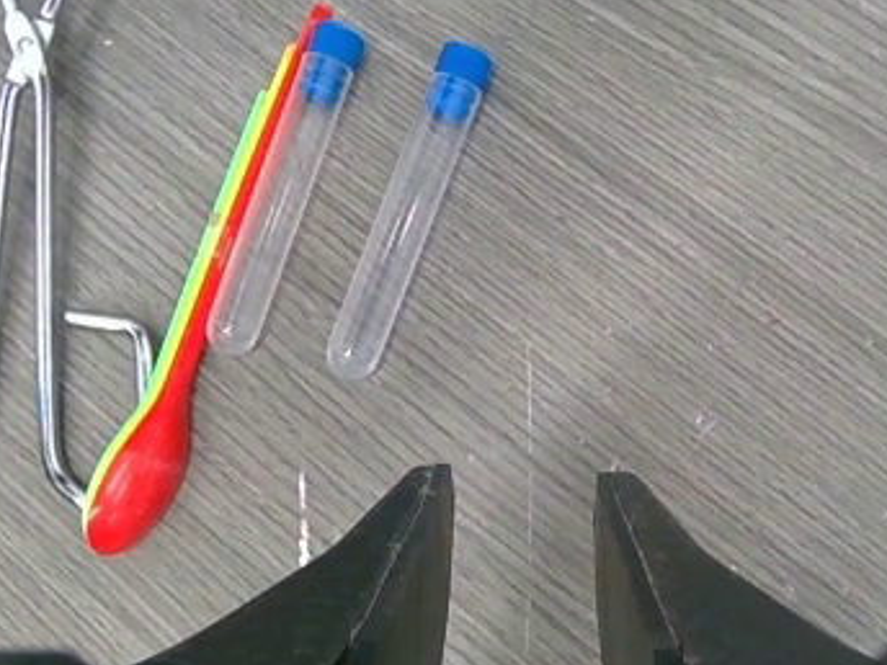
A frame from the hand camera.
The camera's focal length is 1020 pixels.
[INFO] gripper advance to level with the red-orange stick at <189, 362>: 75 millimeters
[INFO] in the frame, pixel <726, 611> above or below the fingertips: below
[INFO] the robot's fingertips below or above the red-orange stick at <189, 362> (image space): below
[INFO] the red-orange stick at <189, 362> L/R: left
